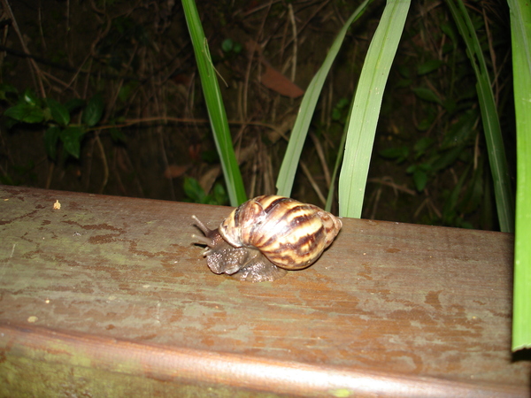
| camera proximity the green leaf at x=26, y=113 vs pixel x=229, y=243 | pixel x=229, y=243 |
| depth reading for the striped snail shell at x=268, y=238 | 10 in |
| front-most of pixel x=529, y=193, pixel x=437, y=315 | pixel x=529, y=193 |
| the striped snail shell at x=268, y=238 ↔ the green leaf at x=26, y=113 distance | 10 in |
